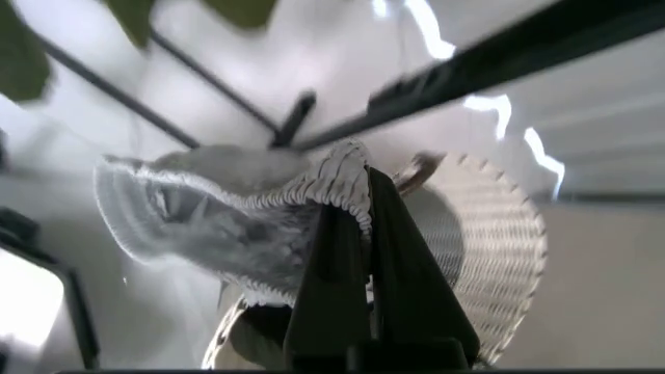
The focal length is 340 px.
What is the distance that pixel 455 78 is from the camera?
0.288 m

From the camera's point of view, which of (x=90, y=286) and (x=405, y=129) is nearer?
(x=90, y=286)

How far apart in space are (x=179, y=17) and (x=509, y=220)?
0.773 metres

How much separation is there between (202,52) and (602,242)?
1183 millimetres

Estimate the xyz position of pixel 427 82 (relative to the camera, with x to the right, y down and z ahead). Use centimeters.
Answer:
(9.1, -9.8, 32.0)

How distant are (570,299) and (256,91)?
1024 mm

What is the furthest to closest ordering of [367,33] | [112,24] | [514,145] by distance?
[514,145]
[367,33]
[112,24]

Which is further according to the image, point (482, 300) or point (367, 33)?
point (367, 33)

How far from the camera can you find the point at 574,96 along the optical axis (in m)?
0.938

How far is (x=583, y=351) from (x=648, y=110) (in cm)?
64.8

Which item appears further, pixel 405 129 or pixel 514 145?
pixel 514 145

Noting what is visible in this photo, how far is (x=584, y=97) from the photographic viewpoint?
3.026ft

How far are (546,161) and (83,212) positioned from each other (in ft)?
4.672

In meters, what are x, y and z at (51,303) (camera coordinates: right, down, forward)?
(-0.350, 0.148, 0.415)

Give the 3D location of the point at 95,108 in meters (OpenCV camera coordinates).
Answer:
(-0.458, -0.149, 0.647)

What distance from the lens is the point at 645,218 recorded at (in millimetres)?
917

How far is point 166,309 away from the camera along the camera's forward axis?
0.679 metres

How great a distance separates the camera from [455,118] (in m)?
1.074

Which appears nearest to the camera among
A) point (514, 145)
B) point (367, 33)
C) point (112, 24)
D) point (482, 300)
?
point (482, 300)

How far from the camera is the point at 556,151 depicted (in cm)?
118.9

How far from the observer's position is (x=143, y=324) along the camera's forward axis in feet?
2.157

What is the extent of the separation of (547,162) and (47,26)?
4.913 ft

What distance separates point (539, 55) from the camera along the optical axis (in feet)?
0.745
